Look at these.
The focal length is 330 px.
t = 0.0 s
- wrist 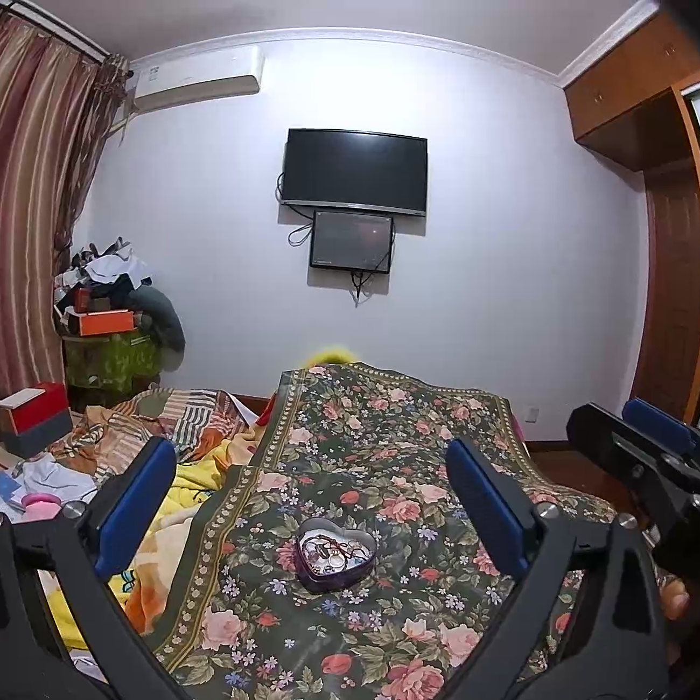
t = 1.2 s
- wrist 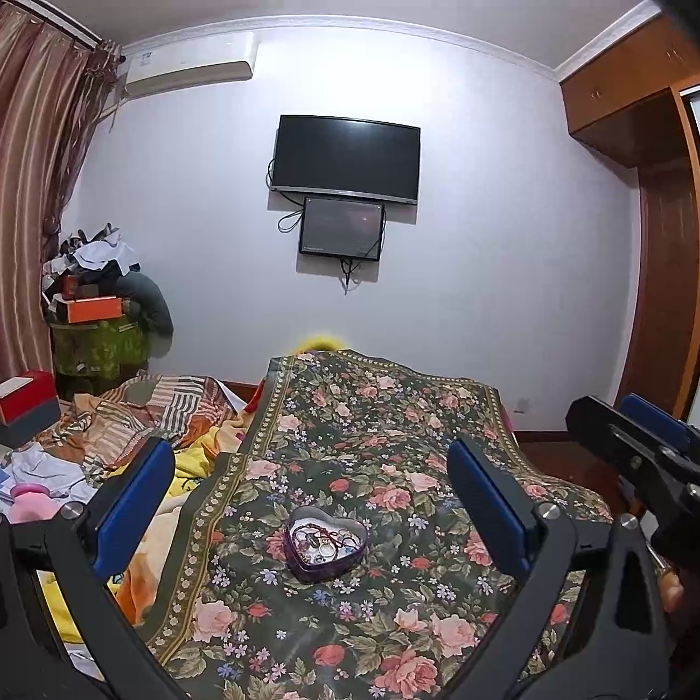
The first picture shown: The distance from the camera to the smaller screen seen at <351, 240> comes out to 62 in.
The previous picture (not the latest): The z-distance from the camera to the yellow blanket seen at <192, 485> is 21 in.
